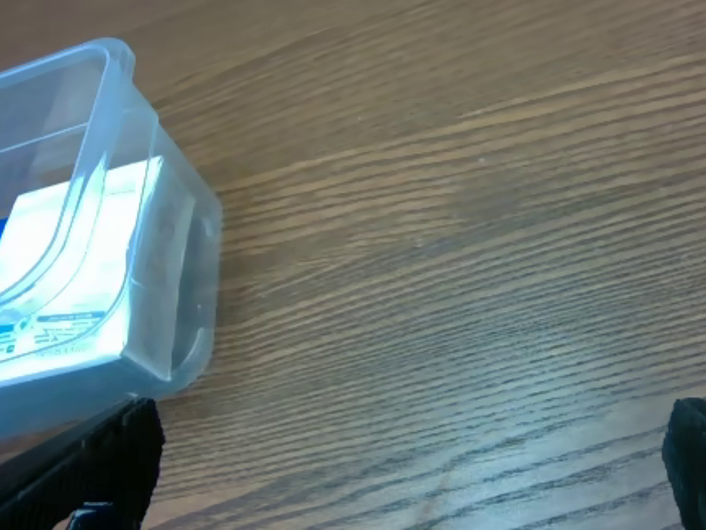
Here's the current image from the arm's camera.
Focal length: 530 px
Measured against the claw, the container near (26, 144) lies left.
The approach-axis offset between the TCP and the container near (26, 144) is 18cm.
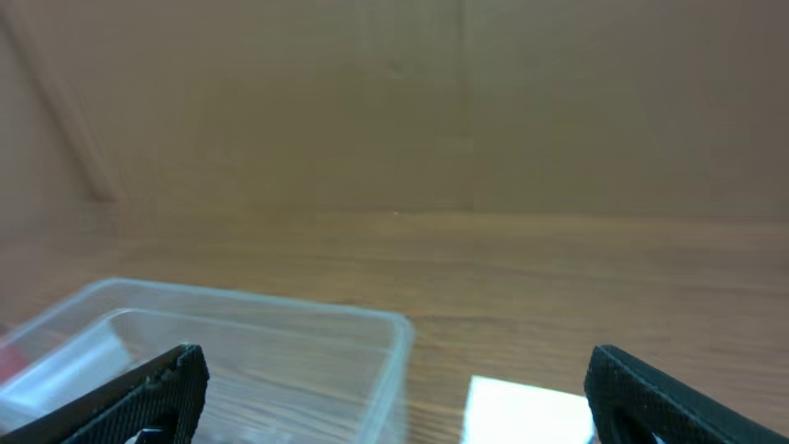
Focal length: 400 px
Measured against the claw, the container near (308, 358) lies left.
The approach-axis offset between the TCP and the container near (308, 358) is 20cm.
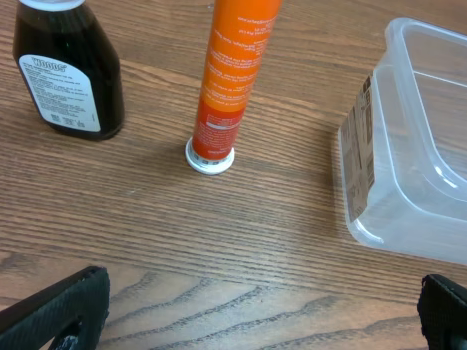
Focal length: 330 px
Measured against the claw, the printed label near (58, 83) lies left.
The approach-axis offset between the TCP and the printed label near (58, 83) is 10cm.
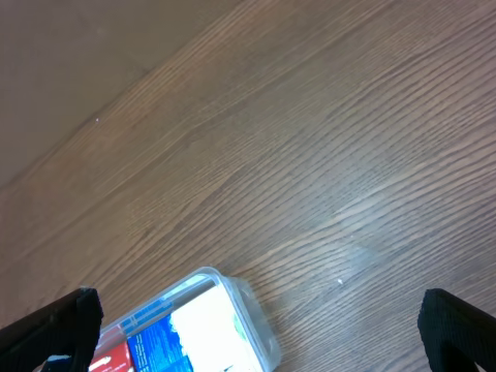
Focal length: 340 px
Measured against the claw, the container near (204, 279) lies left.
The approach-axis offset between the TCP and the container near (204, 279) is 23cm.
